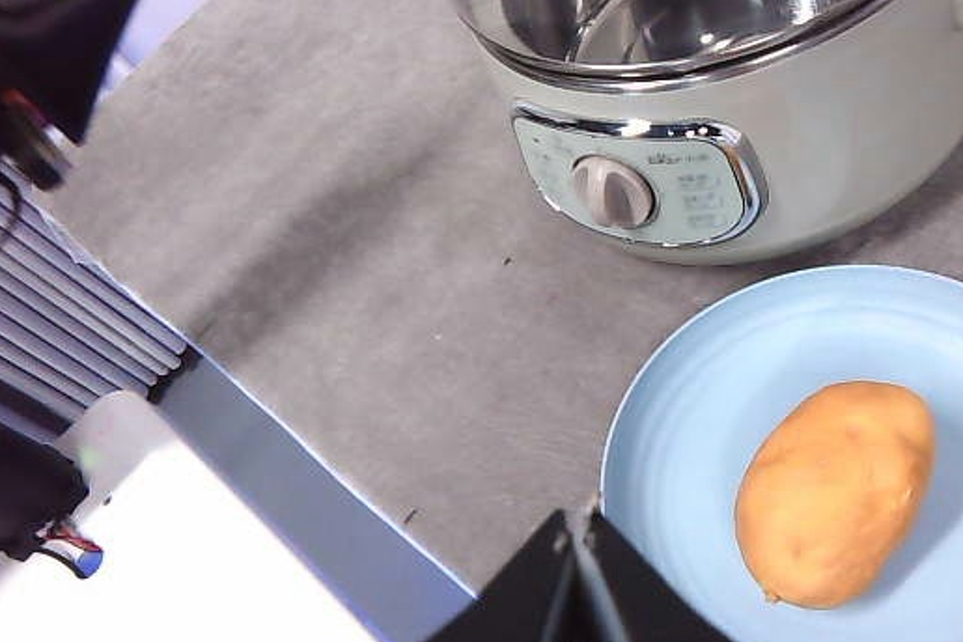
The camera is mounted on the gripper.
What's the biggest dimension of the potato (millimeters)? Roughly is fine. 92 mm
